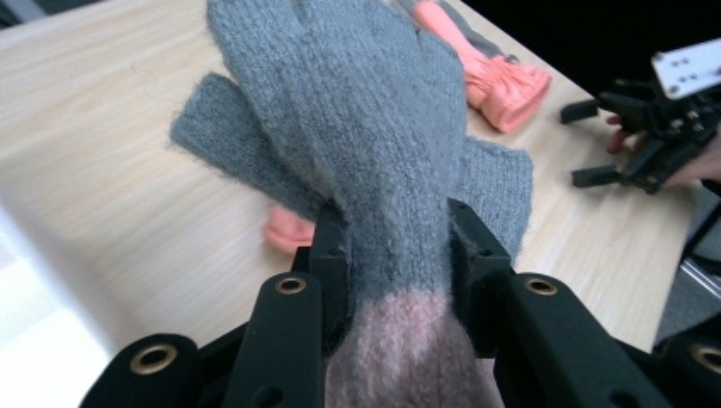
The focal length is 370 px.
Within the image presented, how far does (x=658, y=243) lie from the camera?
0.39 m

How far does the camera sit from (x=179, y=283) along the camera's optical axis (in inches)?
10.03

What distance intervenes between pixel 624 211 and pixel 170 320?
44.9 cm

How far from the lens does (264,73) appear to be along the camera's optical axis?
9.5cm

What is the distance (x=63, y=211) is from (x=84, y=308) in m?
0.07

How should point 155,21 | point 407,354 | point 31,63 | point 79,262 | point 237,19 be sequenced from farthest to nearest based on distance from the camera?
point 155,21, point 31,63, point 79,262, point 237,19, point 407,354

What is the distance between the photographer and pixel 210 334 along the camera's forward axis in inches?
9.58

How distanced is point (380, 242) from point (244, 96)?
54mm

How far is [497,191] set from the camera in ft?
0.45

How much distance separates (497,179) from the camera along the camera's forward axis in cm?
14.2

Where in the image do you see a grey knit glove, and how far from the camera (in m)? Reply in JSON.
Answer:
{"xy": [366, 128], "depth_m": 0.090}

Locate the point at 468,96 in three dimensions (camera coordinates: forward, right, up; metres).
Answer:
(0.401, 0.120, 0.117)

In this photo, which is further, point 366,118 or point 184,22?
point 184,22

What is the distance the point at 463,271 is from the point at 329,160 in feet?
0.14

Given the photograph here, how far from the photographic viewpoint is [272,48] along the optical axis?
97 millimetres

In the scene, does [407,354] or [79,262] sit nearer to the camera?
[407,354]

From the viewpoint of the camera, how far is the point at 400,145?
0.09m

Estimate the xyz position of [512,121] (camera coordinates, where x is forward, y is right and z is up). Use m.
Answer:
(0.399, 0.167, 0.089)
